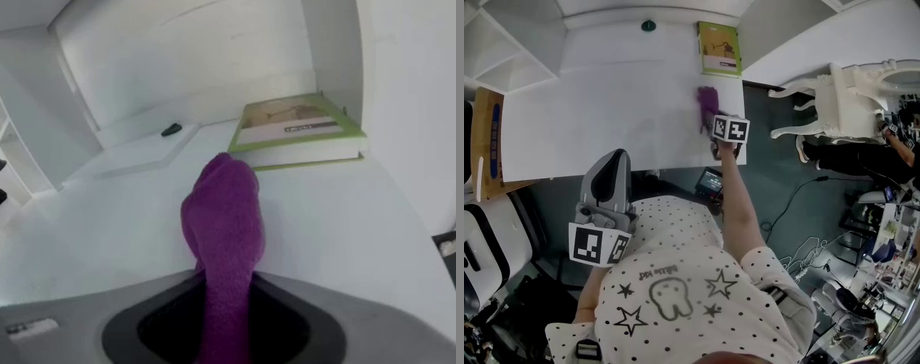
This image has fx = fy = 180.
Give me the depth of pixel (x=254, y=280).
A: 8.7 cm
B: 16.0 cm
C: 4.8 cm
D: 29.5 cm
A: 8.7 cm

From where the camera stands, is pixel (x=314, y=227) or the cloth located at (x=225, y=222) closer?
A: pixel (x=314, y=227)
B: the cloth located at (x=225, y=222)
B: the cloth located at (x=225, y=222)

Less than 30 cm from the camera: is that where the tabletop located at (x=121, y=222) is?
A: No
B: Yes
B: Yes

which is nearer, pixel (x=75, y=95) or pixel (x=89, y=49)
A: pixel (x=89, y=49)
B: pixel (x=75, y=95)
A: pixel (x=89, y=49)

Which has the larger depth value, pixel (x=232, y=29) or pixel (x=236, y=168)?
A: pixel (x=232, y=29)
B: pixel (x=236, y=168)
A: pixel (x=232, y=29)

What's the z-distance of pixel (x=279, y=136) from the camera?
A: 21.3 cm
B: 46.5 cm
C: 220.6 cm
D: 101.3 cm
A: 21.3 cm

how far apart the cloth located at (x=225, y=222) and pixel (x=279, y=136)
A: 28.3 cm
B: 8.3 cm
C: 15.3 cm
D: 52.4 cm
C: 15.3 cm

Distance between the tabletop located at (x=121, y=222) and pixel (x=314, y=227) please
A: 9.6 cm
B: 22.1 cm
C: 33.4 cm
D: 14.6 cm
B: 22.1 cm

